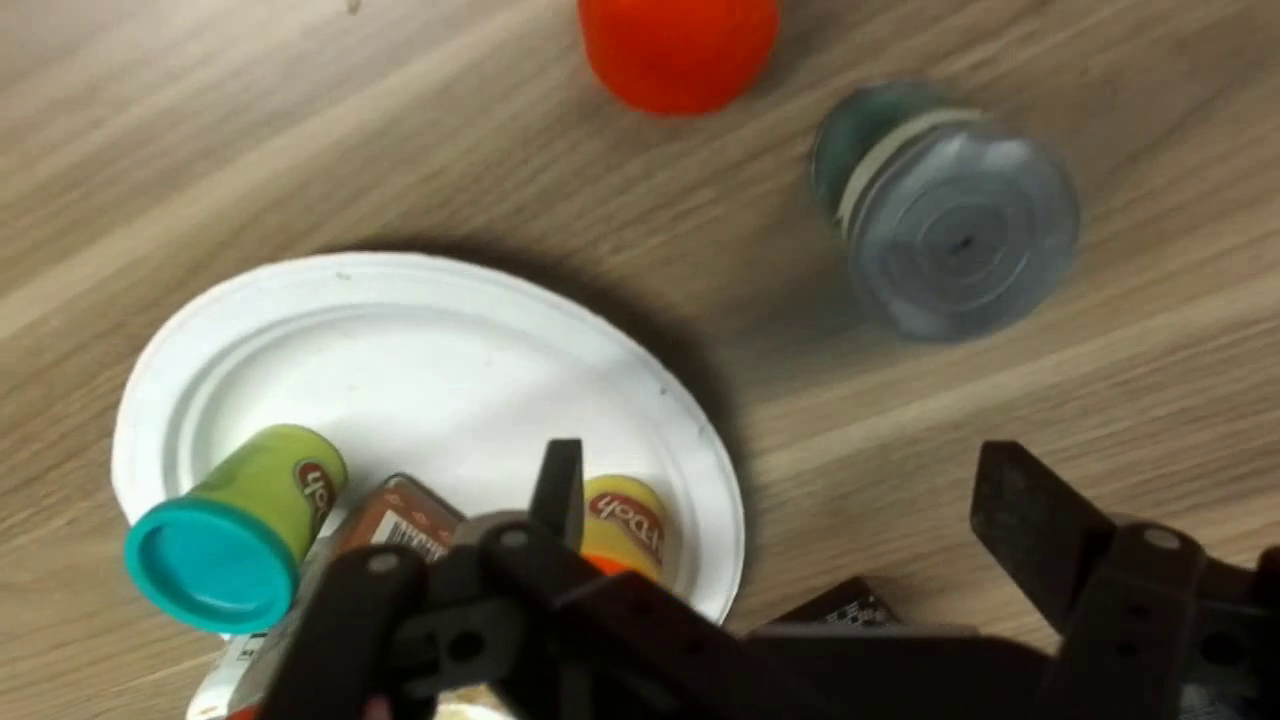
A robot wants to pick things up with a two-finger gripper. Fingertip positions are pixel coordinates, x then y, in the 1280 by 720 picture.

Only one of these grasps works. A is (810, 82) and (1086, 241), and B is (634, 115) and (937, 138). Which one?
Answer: A

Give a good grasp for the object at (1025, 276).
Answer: [[808, 293], [1051, 92]]

